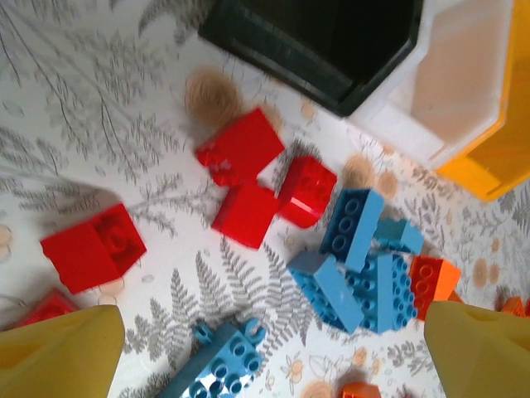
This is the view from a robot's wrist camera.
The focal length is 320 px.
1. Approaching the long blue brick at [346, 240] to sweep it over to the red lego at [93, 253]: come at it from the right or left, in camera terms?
right
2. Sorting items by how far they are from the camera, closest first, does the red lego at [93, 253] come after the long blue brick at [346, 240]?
no
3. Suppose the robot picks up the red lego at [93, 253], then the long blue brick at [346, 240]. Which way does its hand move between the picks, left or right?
right
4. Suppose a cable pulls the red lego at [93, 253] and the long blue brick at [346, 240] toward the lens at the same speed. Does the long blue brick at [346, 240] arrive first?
no
